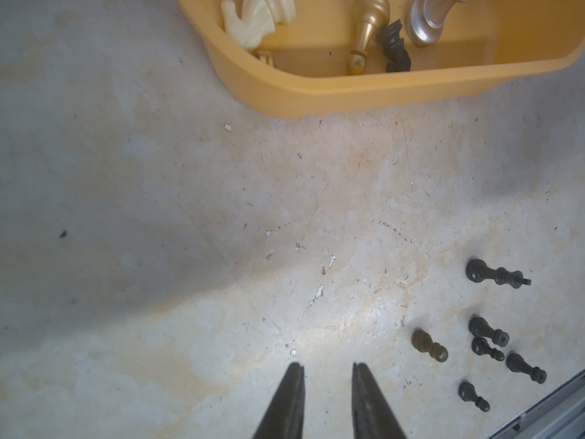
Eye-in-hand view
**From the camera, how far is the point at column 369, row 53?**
Around 16.9 cm

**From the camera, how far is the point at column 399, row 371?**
Around 18.6 cm

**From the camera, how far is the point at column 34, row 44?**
Around 13.4 cm

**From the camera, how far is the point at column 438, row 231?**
Around 19.0 cm

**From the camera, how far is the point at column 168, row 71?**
Around 14.6 cm

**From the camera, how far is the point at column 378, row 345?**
Around 18.0 cm

